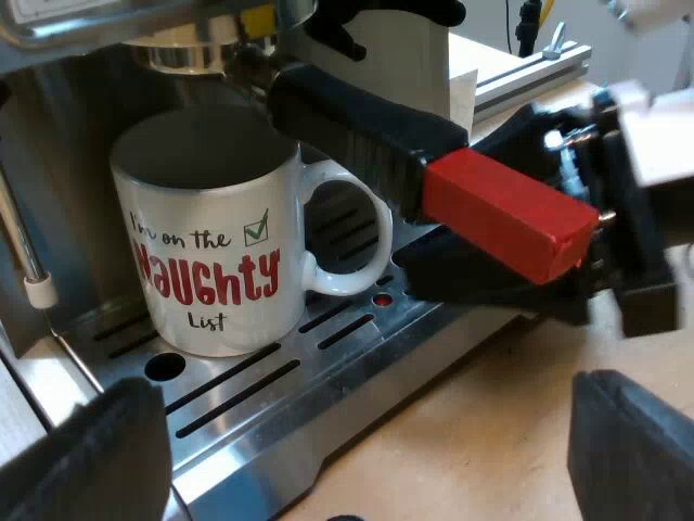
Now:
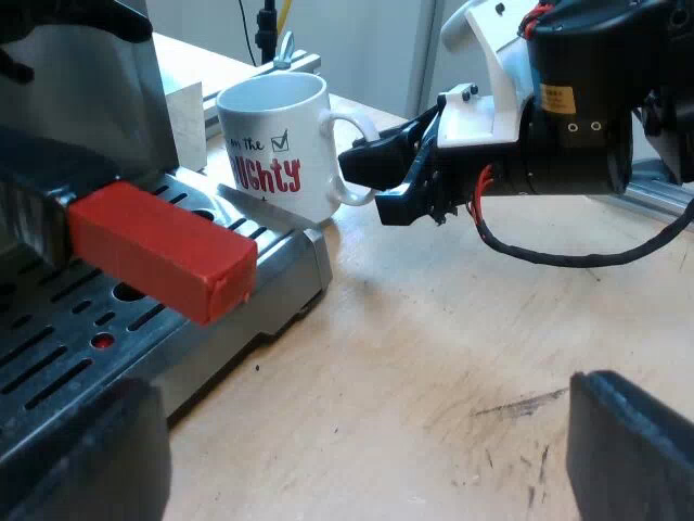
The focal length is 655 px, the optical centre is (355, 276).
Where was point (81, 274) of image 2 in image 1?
[364, 239]
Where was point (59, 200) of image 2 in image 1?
[420, 159]
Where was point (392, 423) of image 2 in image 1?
hidden
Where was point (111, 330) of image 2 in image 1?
[389, 291]
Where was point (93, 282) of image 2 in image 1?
[376, 247]
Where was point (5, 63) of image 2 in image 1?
[347, 42]
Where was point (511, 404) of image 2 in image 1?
out of view
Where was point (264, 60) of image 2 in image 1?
[521, 51]
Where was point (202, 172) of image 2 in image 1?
hidden
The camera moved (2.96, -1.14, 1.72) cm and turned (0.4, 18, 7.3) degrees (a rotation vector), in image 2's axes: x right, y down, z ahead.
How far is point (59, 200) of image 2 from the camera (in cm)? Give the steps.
Match in image 1: (420, 159)
Lens distortion: small
Corrected for the turn = (420, 159) rotated by (-0.4, -18, -7.3) degrees = (197, 167)
Parallax in x = 197 - 59 = 138 px
Pixels from centre = 197 - 355 = -158 px
Depth = (focal length * move right - pixels from centre * move ahead) / parallax = (655 * 2.96 - (-158) * 1.72) / 138 = (1938.8 - (-271.76)) / 138 = 2210.56 / 138 = 16.0 cm
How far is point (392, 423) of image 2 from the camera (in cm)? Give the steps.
Match in image 1: hidden, so can't triangulate
Depth by eye ≈ 37.0 cm
